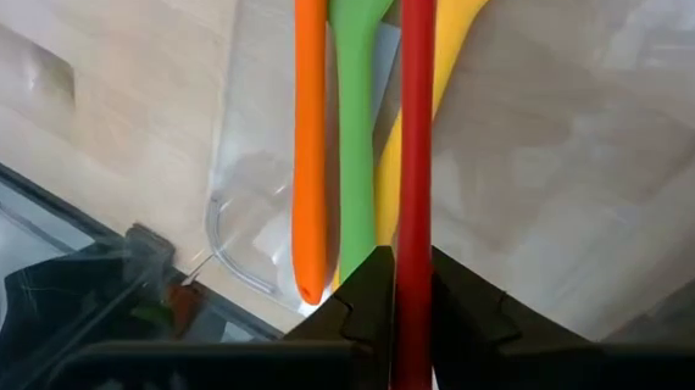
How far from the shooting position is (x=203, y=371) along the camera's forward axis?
0.036m

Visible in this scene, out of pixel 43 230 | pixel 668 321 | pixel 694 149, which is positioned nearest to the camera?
pixel 694 149

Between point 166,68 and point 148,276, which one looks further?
point 148,276

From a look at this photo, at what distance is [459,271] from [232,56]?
110 millimetres

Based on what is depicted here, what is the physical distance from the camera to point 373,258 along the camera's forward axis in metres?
0.094

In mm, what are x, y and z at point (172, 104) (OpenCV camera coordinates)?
(-72, -38, 166)

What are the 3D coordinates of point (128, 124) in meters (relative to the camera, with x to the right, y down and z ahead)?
(-0.100, -0.032, 0.184)

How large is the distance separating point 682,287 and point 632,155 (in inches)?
2.03

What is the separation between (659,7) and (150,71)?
0.555ft

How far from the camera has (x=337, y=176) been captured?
0.450ft

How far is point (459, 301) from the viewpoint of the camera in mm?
71

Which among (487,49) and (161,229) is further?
(161,229)

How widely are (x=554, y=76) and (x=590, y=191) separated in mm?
39

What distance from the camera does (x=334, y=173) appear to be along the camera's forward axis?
0.137m

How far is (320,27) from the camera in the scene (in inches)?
4.31

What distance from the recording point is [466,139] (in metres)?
0.123

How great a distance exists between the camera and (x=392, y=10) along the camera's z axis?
10.6cm

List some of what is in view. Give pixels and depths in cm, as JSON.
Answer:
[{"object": "red spatula", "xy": [415, 118], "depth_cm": 7.2}]
